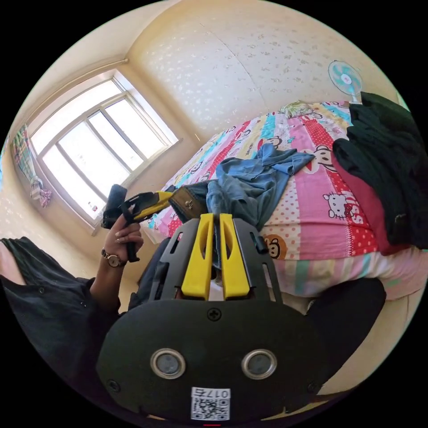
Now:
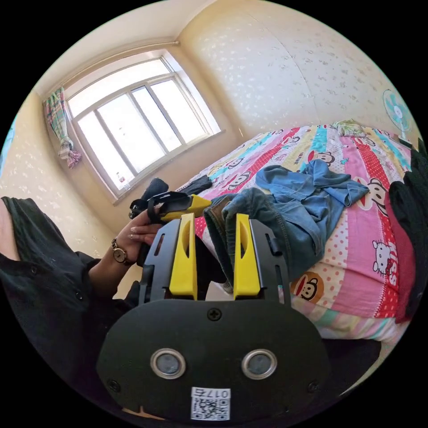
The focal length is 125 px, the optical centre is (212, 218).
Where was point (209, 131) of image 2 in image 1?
[167, 142]
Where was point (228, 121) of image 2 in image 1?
[183, 129]
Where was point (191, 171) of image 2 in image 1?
[157, 185]
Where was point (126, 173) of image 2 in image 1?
[97, 201]
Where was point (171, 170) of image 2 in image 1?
[139, 187]
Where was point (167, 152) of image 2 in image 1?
[131, 171]
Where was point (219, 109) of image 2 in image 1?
[173, 119]
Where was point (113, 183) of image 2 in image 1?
[87, 214]
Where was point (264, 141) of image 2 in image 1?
[219, 140]
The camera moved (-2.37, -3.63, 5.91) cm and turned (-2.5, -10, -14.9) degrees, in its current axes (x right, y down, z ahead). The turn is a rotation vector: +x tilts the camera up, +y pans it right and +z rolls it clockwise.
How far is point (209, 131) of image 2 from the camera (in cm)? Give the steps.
Same point in image 1: (167, 142)
Lens distortion: too large to triangulate
Estimated depth ≈ 164.5 cm
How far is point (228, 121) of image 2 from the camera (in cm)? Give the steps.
Same point in image 1: (183, 129)
Lens distortion: too large to triangulate
Estimated depth ≈ 157.0 cm
